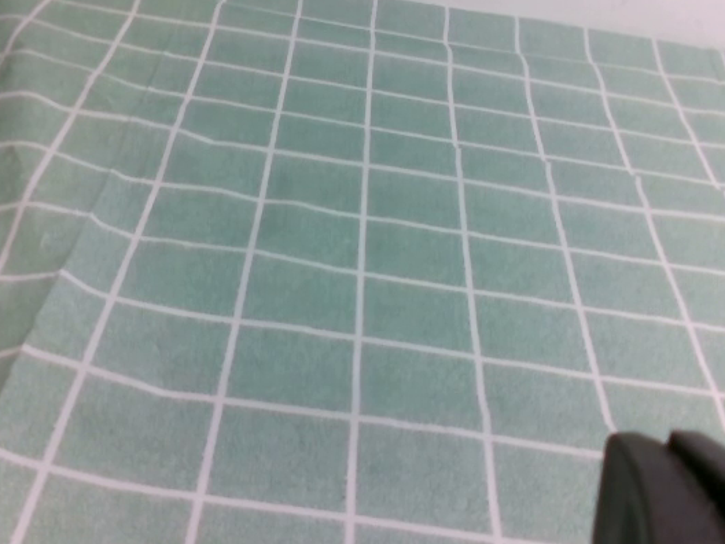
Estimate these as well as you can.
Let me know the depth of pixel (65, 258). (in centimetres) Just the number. 31.2
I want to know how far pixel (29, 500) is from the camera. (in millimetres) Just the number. 241
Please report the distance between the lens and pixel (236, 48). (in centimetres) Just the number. 45.5
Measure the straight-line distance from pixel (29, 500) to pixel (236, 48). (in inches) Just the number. 11.3
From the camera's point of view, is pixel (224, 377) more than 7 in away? Yes
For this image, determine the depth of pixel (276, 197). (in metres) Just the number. 0.369
